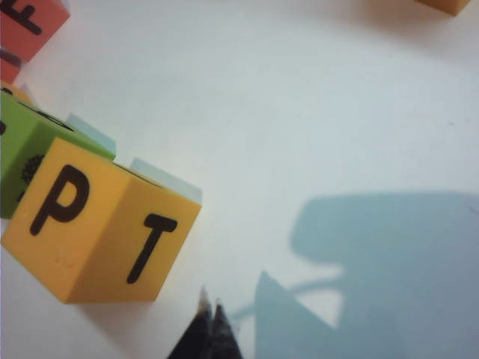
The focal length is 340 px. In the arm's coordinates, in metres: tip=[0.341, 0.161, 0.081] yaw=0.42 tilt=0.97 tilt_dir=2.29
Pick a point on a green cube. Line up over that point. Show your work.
Green cube: pixel (22, 146)
Where the gripper would land: (271, 310)
Gap right in the picture: about -0.102 m
Gap up in the picture: about 0.068 m
Picture right, in the arm's axes = (cos(yaw), sin(yaw)) = (cos(0.42), sin(0.42)) = (0.913, 0.408)
Picture up, in the arm's axes = (-sin(yaw), cos(yaw)) = (-0.408, 0.913)
Move = gap right * picture right + gap up * picture up = -0.102 * (0.913, 0.408) + 0.068 * (-0.408, 0.913) = (-0.121, 0.020) m
New position = tip + move = (0.341, 0.161) + (-0.121, 0.020) = (0.220, 0.181) m
Length of the move = sqrt((-0.121)^2 + 0.020^2) = 0.123 m
Lined up before moving (within 0.02 m)? 0.123 >= 0.02, so no
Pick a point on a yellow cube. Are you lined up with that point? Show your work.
Yellow cube: pixel (97, 224)
Where the gripper would land: (271, 310)
Gap right in the picture: about -0.048 m
Gap up in the picture: about 0.028 m
Picture right, in the arm's axes = (cos(yaw), sin(yaw)) = (cos(0.42), sin(0.42)) = (0.913, 0.408)
Picture up, in the arm's axes = (-sin(yaw), cos(yaw)) = (-0.408, 0.913)
Move = gap right * picture right + gap up * picture up = -0.048 * (0.913, 0.408) + 0.028 * (-0.408, 0.913) = (-0.055, 0.006) m
New position = tip + move = (0.341, 0.161) + (-0.055, 0.006) = (0.286, 0.167) m
Length of the move = sqrt((-0.055)^2 + 0.006^2) = 0.055 m
Lined up (within 0.02 m)? 0.055 >= 0.02, so no
